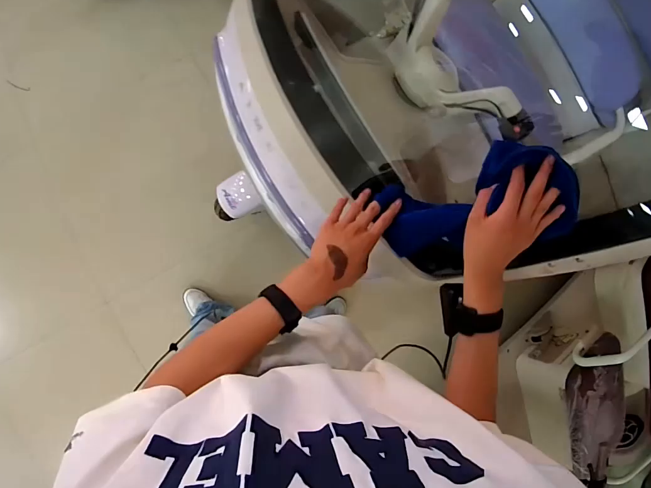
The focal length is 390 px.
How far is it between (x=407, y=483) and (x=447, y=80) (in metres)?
0.771

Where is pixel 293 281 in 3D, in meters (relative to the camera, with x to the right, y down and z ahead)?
(-0.041, 0.048, 0.494)

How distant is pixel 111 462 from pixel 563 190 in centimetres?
53.1

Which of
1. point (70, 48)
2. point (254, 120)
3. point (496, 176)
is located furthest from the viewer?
point (70, 48)

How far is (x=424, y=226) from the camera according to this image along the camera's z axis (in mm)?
549

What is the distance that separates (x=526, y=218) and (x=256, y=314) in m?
0.344

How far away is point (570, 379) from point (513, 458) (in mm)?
1290

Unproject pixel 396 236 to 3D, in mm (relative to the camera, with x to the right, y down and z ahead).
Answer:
(109, -12, 581)

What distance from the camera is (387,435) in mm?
292

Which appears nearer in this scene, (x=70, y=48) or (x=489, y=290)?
(x=489, y=290)

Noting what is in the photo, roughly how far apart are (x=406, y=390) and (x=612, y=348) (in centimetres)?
137.7

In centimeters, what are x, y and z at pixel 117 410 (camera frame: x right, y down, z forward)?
(-21.8, 18.2, 34.4)

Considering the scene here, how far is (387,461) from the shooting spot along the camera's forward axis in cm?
25.1

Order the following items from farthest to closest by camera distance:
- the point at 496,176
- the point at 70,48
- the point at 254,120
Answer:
the point at 70,48 → the point at 254,120 → the point at 496,176

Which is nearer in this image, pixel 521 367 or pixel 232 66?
pixel 232 66

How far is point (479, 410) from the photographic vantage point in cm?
45.9

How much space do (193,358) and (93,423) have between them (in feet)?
0.478

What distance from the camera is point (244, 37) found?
66.4cm

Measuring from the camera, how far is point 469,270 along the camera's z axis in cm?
46.0

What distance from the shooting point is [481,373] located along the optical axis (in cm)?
45.2

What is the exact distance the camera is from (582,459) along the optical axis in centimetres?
119.8

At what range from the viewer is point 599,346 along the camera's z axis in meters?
1.227

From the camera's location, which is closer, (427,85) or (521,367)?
(427,85)
